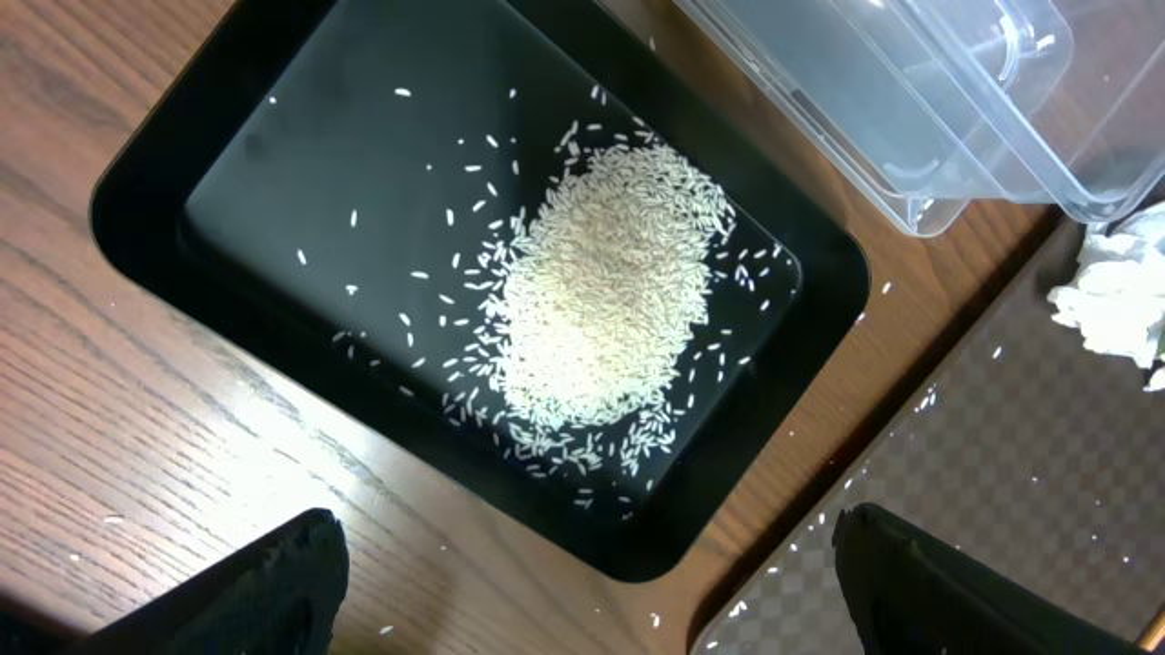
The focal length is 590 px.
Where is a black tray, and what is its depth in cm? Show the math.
Location: (281, 142)
Opposite edges: (208, 44), (791, 409)
Size in the image = √((791 - 208)² + (409 - 44)²) = 688 px
Actual size ≈ 27.5 cm
Distance = focal length × actual size / size in the image = 590 × 27.5 / 688 = 23.6 cm
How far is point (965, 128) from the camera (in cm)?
22.4
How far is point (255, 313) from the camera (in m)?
0.251
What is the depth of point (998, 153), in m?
0.224
